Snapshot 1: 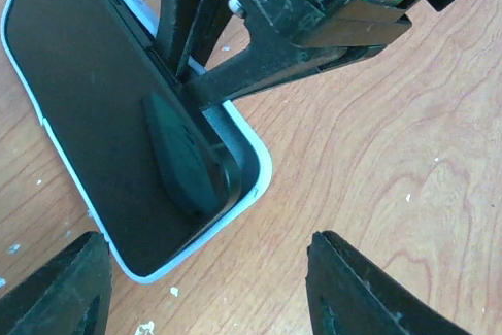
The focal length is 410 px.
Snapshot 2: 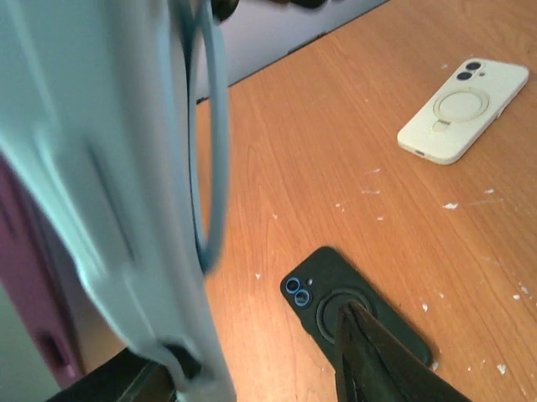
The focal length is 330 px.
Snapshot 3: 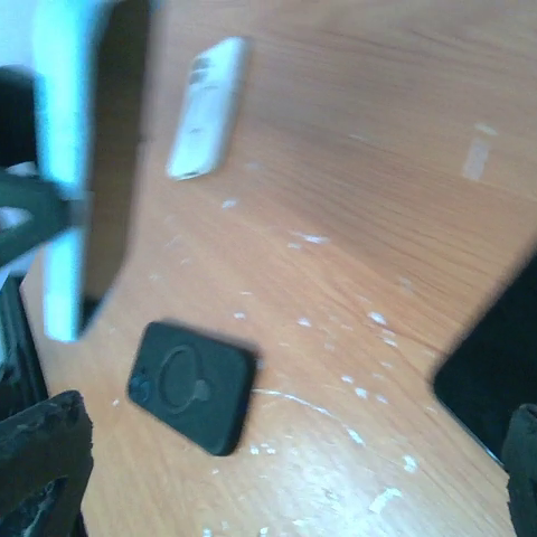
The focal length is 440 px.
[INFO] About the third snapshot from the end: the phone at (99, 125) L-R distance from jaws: 4.4 centimetres to the left.
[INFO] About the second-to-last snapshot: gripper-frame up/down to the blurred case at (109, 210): 5.1 centimetres up.
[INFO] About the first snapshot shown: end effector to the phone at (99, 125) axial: 7.3 centimetres.
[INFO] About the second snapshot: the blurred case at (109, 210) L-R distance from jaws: 2.3 centimetres to the left.
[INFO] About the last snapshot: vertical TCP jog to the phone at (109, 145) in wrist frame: 3.9 centimetres up.
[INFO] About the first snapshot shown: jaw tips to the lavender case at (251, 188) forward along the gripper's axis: 3.7 centimetres.
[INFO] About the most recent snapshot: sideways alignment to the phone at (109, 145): 6.9 centimetres to the left.
